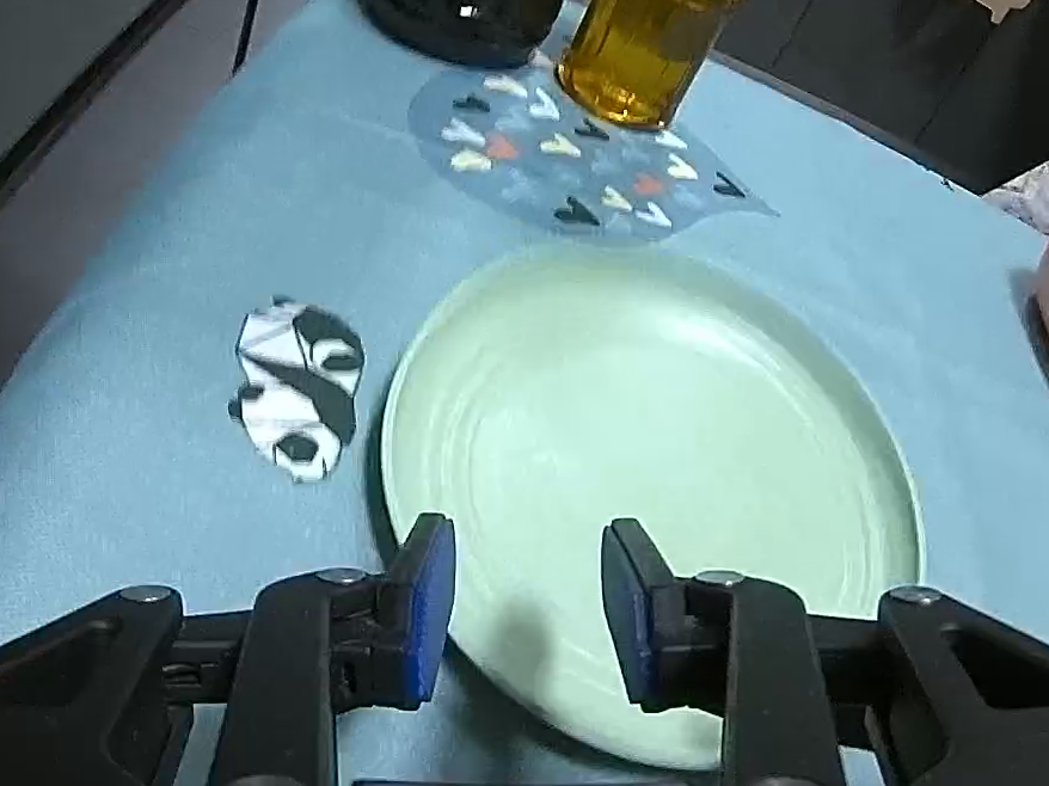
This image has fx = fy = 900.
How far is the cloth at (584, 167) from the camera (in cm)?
32.7
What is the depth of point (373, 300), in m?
0.23
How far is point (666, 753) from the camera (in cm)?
15.9
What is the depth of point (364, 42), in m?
0.32
